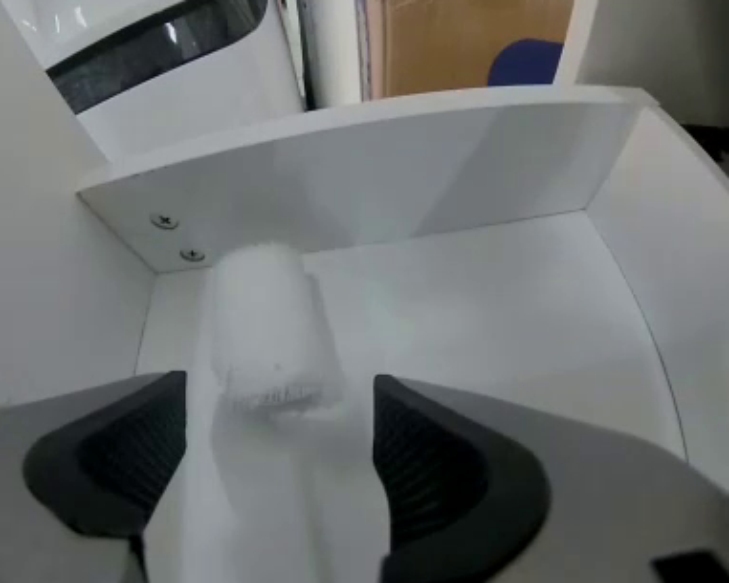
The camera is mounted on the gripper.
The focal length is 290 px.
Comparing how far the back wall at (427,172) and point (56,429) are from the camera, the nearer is point (56,429).
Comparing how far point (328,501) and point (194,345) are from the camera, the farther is point (194,345).
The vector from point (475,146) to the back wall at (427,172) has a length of 1 in.
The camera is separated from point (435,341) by 6 in.
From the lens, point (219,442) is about 5 in away.
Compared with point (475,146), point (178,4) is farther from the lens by 5 in.
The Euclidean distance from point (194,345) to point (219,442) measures 2 in.
